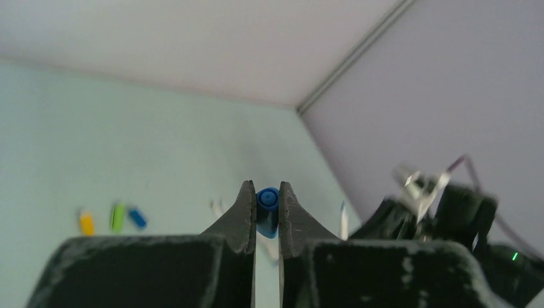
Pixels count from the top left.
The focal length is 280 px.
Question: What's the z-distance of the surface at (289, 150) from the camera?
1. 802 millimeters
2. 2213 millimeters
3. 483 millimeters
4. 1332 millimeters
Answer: 1

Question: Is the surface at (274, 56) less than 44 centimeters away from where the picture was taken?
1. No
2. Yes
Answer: 1

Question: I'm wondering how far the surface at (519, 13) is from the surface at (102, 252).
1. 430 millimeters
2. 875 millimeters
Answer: 2

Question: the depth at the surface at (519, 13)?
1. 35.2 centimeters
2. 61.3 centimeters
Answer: 2

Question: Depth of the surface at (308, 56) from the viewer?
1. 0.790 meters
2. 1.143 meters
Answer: 1

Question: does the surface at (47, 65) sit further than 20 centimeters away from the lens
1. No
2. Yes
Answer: 2

